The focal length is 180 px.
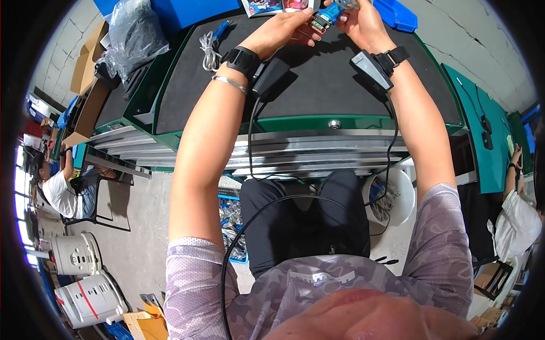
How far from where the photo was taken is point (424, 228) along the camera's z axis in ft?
0.588

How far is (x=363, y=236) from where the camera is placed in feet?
1.508

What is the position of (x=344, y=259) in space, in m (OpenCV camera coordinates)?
(0.121, 0.169, 0.290)

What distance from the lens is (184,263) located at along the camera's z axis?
0.156 meters

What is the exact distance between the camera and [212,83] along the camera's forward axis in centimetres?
20.5

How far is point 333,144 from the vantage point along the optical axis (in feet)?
1.311

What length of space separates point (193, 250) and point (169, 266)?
0.044 m

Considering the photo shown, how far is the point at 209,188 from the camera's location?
0.740ft

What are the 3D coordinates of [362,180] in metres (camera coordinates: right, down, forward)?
(0.462, 0.051, 0.932)

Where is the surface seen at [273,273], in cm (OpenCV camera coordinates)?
(-1.4, 17.5, 26.3)

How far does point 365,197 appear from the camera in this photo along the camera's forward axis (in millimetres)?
759

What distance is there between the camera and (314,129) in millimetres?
306

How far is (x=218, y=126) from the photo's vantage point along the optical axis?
0.207 metres
